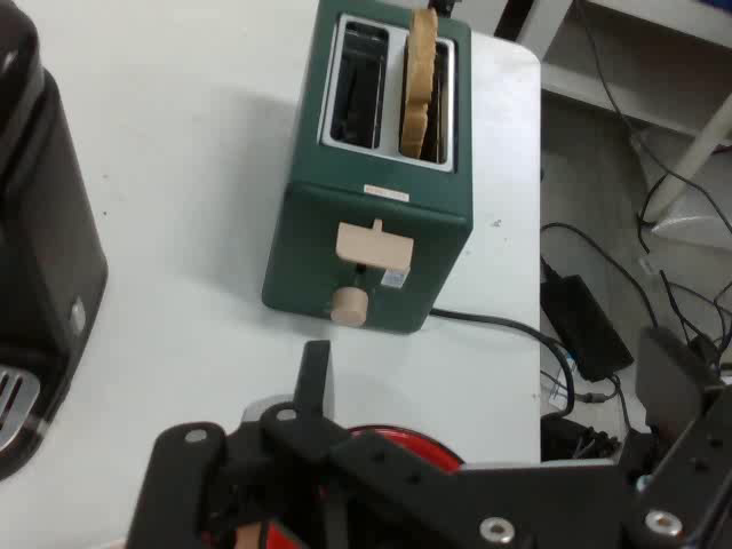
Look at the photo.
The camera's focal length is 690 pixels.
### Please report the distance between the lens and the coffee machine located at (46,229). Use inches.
15.2 inches.

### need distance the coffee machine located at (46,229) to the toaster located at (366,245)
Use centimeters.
18.8 centimeters.

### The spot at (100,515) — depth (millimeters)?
451 millimeters.

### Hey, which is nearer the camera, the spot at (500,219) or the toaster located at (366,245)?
The toaster located at (366,245).

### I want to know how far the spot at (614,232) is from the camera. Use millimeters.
1496 millimeters.

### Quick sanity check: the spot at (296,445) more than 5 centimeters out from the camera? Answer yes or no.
Yes.

